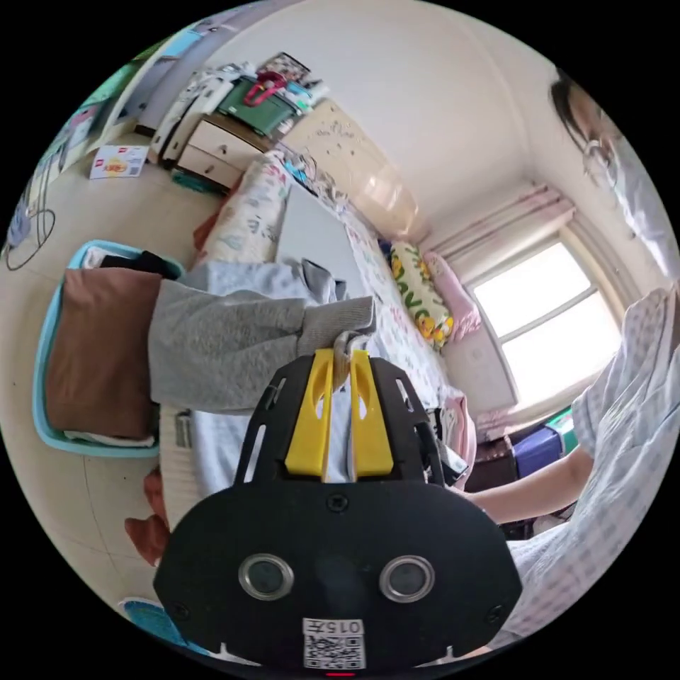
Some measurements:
From the camera, how far is the spot at pixel (489, 197)?
a. 1.72 meters
b. 2.61 meters
Answer: a
From the camera, how far is the spot at pixel (346, 219)?
a. 1.42 meters
b. 0.72 meters
Answer: a
From the camera, how far is the spot at pixel (345, 442)?
a. 0.41 meters
b. 0.22 meters
c. 0.76 meters
d. 1.41 meters
Answer: a
From the camera, how far is the spot at pixel (507, 281)?
a. 1.83 meters
b. 6.25 meters
c. 3.38 meters
d. 0.99 meters
Answer: a
From the camera, how far is the spot at pixel (173, 418)?
a. 0.22 meters
b. 1.99 meters
c. 0.45 meters
d. 0.95 meters
Answer: a
